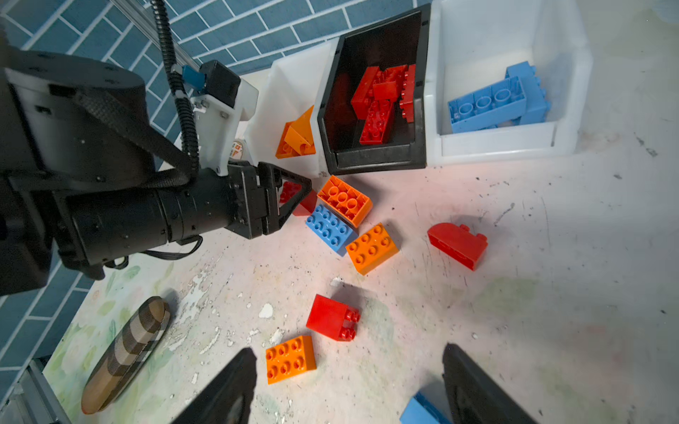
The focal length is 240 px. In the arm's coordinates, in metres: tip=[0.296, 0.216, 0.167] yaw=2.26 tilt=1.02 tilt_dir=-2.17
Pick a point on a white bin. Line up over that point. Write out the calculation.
White bin: at (484, 34)
Where the gripper would land: (413, 358)
Offset right in the image ≈ 0.136 m
Offset up in the image ≈ 0.324 m
Image right, in the arm's axes = (cos(yaw), sin(yaw)) = (cos(2.26), sin(2.26)) = (-0.636, 0.772)
Image up, in the arm's axes = (-sin(yaw), cos(yaw)) = (-0.772, -0.636)
Move = offset right * image right + offset up * image up = 0.136 * (-0.636, 0.772) + 0.324 * (-0.772, -0.636) = (-0.337, -0.101) m
Target = tip + move = (0.296, 0.216) + (-0.337, -0.101) = (-0.041, 0.115) m
Distance to move = sqrt((-0.337)^2 + (-0.101)^2) = 0.352 m
Lined up to begin with (within 0.02 m)? 0.352 >= 0.02, so no
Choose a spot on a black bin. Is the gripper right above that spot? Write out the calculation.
Black bin: at (387, 45)
Where the gripper would land: (413, 358)
Offset right in the image ≈ 0.024 m, after correcting for the viewing angle (in raw pixels, the point is left of the landing spot)
Offset up in the image ≈ 0.350 m
Image right, in the arm's axes = (cos(yaw), sin(yaw)) = (cos(2.26), sin(2.26)) = (-0.636, 0.772)
Image up, in the arm's axes = (-sin(yaw), cos(yaw)) = (-0.772, -0.636)
Move = offset right * image right + offset up * image up = 0.024 * (-0.636, 0.772) + 0.350 * (-0.772, -0.636) = (-0.285, -0.204) m
Target = tip + move = (0.296, 0.216) + (-0.285, -0.204) = (0.011, 0.012) m
Distance to move = sqrt((-0.285)^2 + (-0.204)^2) = 0.350 m
Lined up (within 0.02 m)? 0.350 >= 0.02, so no
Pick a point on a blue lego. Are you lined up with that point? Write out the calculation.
Blue lego: at (329, 227)
Where the gripper would land: (413, 358)
Offset right in the image ≈ -0.079 m
Offset up in the image ≈ 0.131 m
Image right, in the arm's axes = (cos(yaw), sin(yaw)) = (cos(2.26), sin(2.26)) = (-0.636, 0.772)
Image up, in the arm's axes = (-sin(yaw), cos(yaw)) = (-0.772, -0.636)
Move = offset right * image right + offset up * image up = -0.079 * (-0.636, 0.772) + 0.131 * (-0.772, -0.636) = (-0.051, -0.144) m
Target = tip + move = (0.296, 0.216) + (-0.051, -0.144) = (0.245, 0.072) m
Distance to move = sqrt((-0.051)^2 + (-0.144)^2) = 0.153 m
Lined up (within 0.02 m)? 0.153 >= 0.02, so no
